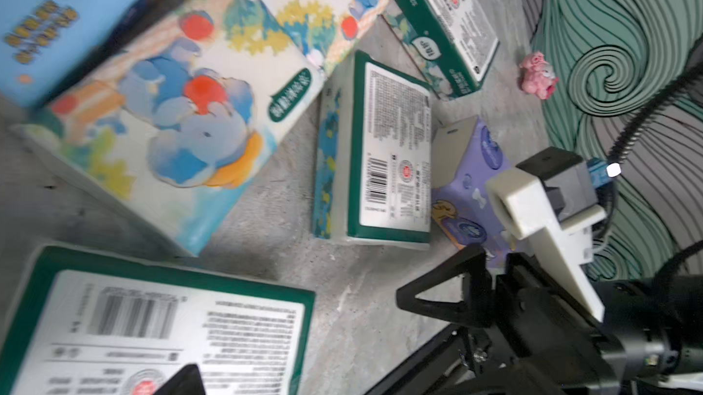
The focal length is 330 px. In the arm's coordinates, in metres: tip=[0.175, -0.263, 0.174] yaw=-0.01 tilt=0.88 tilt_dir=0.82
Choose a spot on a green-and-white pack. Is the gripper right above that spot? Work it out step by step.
Green-and-white pack: pixel (436, 16)
Going straight down, the gripper lands at: (229, 308)
Offset right in the image: about 0.194 m
Offset up in the image: about 0.244 m
Image right, in the arm's axes = (cos(yaw), sin(yaw)) = (cos(-0.01), sin(-0.01)) = (1.000, -0.010)
Image up, in the arm's axes = (-sin(yaw), cos(yaw)) = (0.010, 1.000)
Move = offset right * image right + offset up * image up = 0.194 * (1.000, -0.010) + 0.244 * (0.010, 1.000) = (0.196, 0.242) m
Target = tip + move = (0.175, -0.263) + (0.196, 0.242) = (0.371, -0.021) m
Length of the move = sqrt(0.196^2 + 0.242^2) = 0.311 m
Lined up (within 0.02 m)? 0.311 >= 0.02, so no
